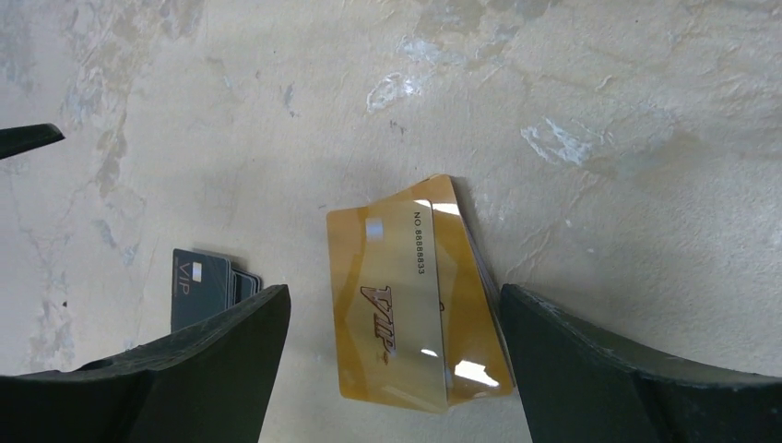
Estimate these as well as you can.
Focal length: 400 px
Query: How far to the left or right of where the gripper is pointing is the black VIP card at (202,286)?
Result: 4.5 inches left.
Query: How far in the gripper's pointing direction does the black VIP card at (202,286) lie beyond the fingertips?
Result: 2.1 inches.
